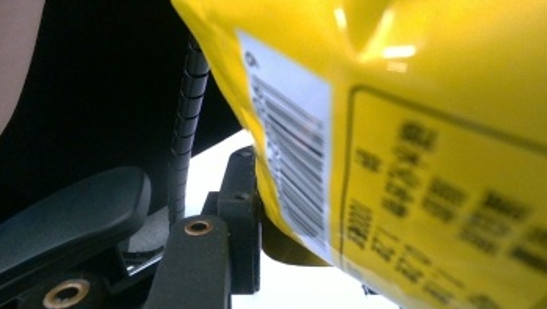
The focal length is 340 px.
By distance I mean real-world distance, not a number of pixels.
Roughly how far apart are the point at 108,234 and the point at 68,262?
40mm

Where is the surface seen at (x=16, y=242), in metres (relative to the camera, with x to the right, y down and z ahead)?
(-0.200, 0.068, 0.263)

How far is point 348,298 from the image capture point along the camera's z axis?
21.1cm

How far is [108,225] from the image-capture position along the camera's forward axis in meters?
0.245

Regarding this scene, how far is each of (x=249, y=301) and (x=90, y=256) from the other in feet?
0.412

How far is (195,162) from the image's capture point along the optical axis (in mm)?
391

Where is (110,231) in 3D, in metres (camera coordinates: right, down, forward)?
(-0.117, 0.055, 0.244)

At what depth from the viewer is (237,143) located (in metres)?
0.384

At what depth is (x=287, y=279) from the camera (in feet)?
0.779

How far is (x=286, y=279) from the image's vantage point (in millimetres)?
238

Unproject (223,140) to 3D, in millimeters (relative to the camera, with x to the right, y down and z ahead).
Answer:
(-62, -17, 424)

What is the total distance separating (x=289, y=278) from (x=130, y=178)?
0.151m

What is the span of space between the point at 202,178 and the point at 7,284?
181 mm

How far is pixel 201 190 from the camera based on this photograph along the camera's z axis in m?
0.350

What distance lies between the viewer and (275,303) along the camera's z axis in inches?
9.00

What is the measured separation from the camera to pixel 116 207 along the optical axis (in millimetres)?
256
